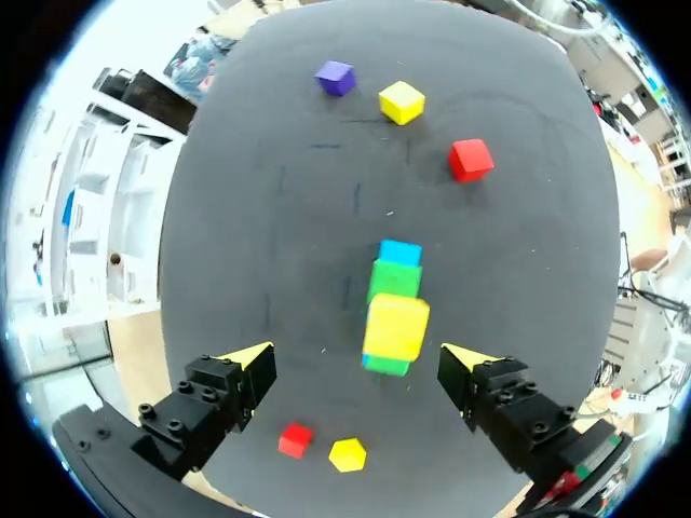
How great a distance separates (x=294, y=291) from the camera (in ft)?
0.721

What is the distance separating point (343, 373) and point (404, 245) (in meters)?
0.141

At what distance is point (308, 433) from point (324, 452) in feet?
0.138

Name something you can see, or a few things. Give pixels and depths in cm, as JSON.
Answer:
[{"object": "loose yellow cube", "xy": [348, 454], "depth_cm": 18.7}, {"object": "stacked yellow cube", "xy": [396, 327], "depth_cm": 11.7}, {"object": "green cubes", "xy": [392, 280], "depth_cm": 14.6}]

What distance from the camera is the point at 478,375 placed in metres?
0.066

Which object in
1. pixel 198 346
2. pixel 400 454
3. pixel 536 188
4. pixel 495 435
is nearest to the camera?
pixel 495 435

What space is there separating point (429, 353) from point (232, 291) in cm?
22.1

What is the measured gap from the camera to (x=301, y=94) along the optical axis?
21.9 cm

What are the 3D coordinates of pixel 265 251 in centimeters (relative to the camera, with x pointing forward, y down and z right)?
(22.5, -1.2, -9.5)

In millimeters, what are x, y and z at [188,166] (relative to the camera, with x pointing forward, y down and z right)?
(247, -144, -248)

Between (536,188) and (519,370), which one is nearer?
(519,370)

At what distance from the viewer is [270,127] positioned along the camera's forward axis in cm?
22.5

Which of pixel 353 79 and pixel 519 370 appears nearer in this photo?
pixel 519 370

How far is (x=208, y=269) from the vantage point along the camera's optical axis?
0.238 metres

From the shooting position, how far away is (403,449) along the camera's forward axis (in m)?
0.201

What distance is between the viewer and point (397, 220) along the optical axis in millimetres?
203

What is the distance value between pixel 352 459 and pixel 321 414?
0.066 meters

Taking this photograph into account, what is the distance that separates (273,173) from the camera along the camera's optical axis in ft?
0.733
